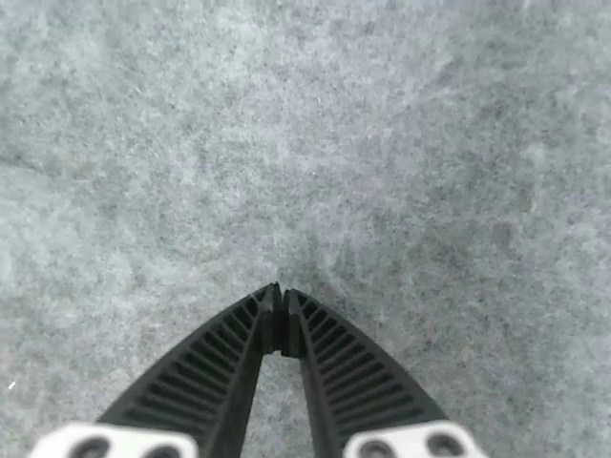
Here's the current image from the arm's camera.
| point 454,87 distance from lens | 14.2cm |
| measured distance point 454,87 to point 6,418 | 17.9cm |
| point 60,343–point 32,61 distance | 9.5cm |
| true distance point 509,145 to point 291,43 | 8.0cm |
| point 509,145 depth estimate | 14.0cm |
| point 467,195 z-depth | 13.9cm |
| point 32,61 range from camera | 14.6cm |
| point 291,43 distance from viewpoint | 14.6cm |
